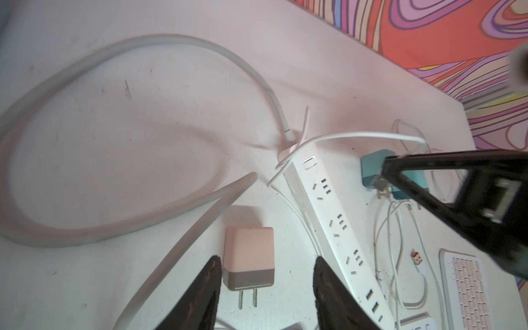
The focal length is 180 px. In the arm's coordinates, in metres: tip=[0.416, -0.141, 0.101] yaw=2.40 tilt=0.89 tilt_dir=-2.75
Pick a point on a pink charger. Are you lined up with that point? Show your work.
Pink charger: pixel (248, 254)
Where the gripper would land if lowered vertically: (227, 251)
Offset right in the picture ~ 0.015 m
Offset up in the picture ~ -0.004 m
Picture right, in the arm's axes = (cos(yaw), sin(yaw)) = (cos(2.40), sin(2.40)) = (-0.737, 0.675)
Picture up, in the arm's axes = (-sin(yaw), cos(yaw)) = (-0.675, -0.737)
Move = offset right * picture right + offset up * picture up = 0.015 * (-0.737, 0.675) + (-0.004) * (-0.675, -0.737) = (-0.008, 0.013) m
New position = tip + move = (0.416, -0.141) + (-0.008, 0.013) = (0.408, -0.128) m
Length of the move = sqrt((-0.008)**2 + 0.013**2) = 0.015 m
Lined up (within 0.02 m)? 0.015 < 0.02, so yes
